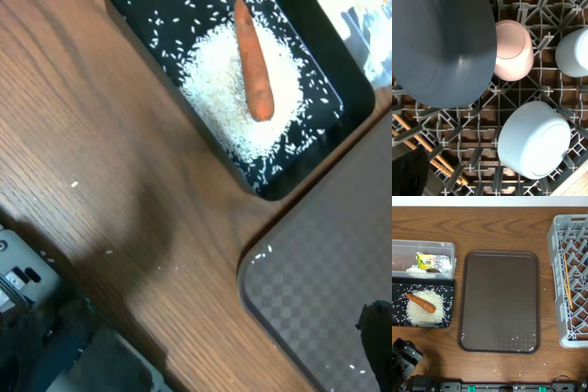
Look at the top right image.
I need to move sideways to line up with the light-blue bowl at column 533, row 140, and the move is 0.027 m to the right.
